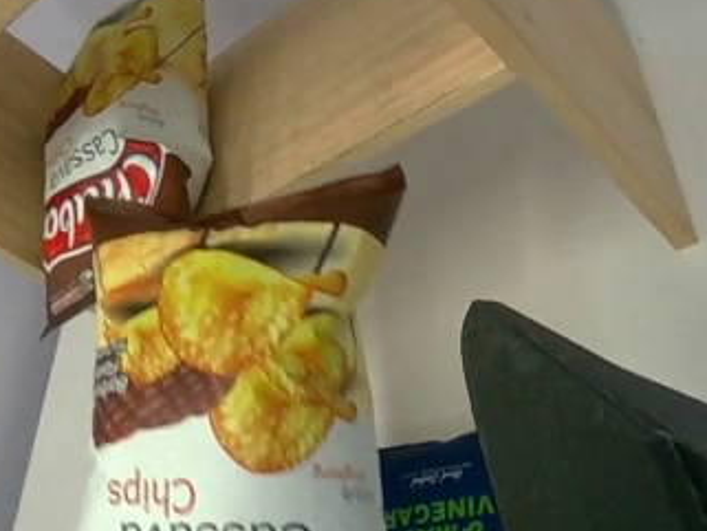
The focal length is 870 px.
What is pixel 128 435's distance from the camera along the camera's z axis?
1.217 ft

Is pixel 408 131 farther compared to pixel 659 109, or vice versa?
pixel 659 109

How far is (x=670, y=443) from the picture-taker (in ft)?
0.30

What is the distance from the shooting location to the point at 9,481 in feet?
3.41

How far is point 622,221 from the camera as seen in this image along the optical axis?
65.3cm

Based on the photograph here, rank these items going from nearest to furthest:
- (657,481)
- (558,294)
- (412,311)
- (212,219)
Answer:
(657,481), (212,219), (558,294), (412,311)

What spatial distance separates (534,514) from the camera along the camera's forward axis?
124mm

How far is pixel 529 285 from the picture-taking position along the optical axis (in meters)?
0.68

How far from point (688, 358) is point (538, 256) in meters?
0.14

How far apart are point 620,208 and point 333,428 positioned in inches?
14.39

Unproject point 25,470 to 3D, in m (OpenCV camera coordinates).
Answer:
(-0.415, 0.261, 1.063)

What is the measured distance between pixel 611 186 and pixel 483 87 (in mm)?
222

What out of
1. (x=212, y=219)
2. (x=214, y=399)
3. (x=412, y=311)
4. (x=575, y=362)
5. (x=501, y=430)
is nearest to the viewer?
(x=575, y=362)

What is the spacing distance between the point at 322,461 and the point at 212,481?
0.05 metres

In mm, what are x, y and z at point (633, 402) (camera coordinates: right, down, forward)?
(31, 15, 103)

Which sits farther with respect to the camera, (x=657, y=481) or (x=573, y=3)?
(x=573, y=3)

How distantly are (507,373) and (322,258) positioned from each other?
26.3 cm

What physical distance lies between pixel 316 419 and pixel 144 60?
0.35 metres

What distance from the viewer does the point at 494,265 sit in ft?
2.33

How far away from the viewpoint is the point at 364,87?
55.6 cm

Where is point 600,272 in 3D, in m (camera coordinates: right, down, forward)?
(0.173, 0.003, 0.646)

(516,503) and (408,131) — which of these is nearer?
(516,503)

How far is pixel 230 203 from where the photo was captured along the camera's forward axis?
593 millimetres
